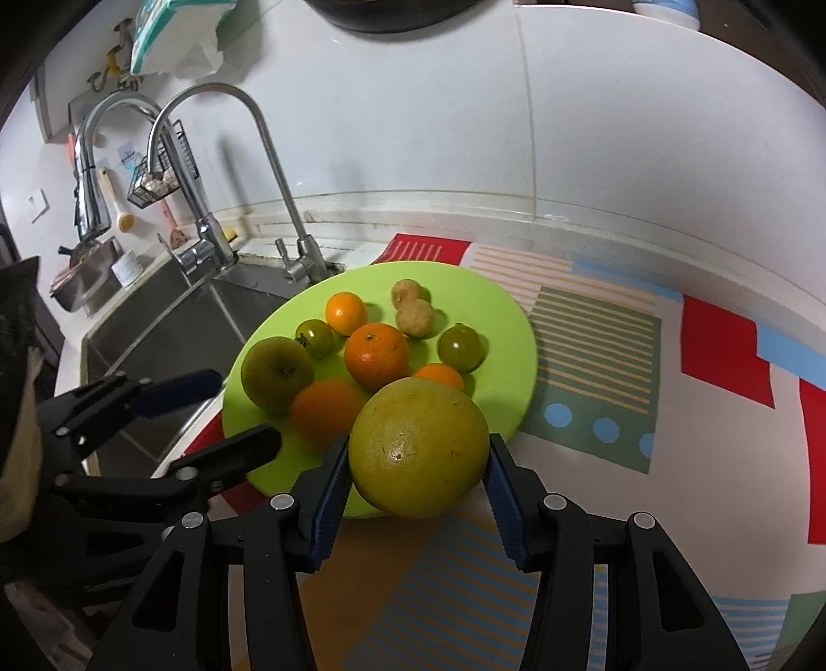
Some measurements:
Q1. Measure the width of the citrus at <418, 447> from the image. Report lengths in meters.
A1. about 0.045 m

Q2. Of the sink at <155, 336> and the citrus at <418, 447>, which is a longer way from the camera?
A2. the sink

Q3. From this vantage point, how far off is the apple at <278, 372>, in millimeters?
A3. about 172 mm

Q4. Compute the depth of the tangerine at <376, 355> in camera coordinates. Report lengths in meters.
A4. about 0.181 m

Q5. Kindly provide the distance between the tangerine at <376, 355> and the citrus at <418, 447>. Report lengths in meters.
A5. about 0.099 m

